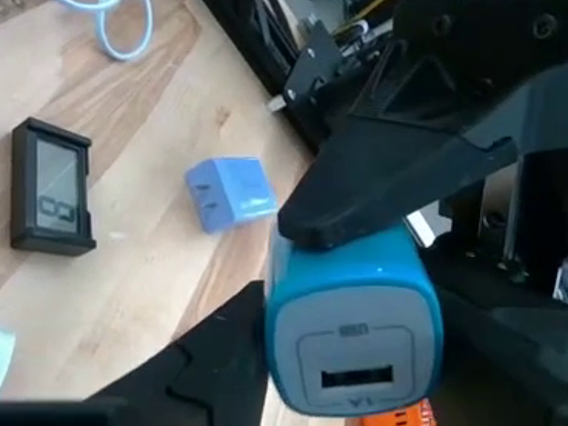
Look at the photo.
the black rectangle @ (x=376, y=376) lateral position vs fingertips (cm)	right by 0.3
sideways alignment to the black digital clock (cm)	left by 13.2
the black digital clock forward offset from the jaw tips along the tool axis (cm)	14.5
